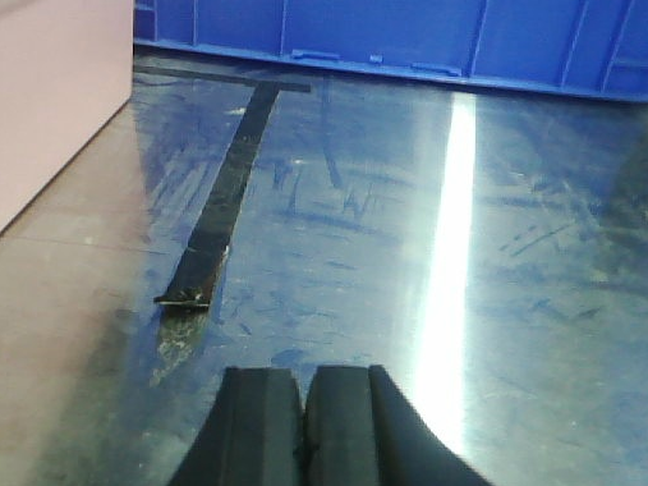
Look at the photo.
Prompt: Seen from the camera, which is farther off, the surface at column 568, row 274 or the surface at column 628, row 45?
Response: The surface at column 628, row 45

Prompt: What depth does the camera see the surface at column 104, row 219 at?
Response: Around 0.273 m

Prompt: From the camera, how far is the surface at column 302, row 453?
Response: Around 0.091 m

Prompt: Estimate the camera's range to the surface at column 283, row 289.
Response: Around 0.246 m

